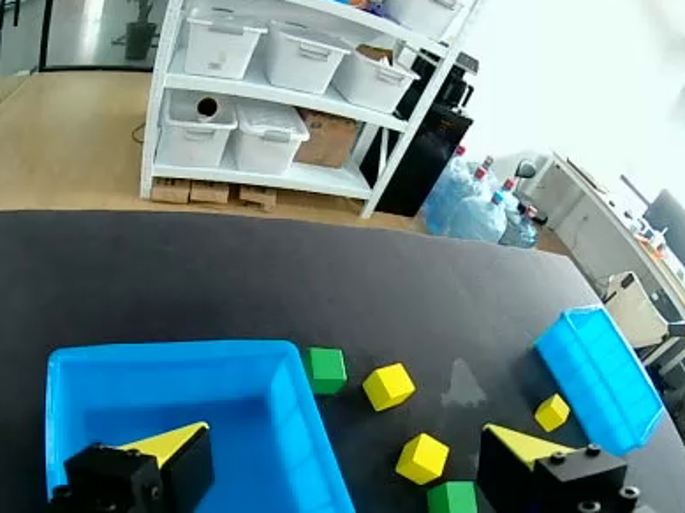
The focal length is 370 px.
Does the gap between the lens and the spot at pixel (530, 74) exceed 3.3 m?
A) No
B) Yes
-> A
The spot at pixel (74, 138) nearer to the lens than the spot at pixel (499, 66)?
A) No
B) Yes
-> B
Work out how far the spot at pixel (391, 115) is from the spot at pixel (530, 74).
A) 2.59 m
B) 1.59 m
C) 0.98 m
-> B
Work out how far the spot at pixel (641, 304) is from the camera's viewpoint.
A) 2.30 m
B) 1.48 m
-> B
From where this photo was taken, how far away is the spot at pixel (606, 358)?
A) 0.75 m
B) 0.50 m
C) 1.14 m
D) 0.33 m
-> B
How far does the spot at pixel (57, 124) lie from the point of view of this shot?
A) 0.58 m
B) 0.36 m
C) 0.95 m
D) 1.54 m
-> D
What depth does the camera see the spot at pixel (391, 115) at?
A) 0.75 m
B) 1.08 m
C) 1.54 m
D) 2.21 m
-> C
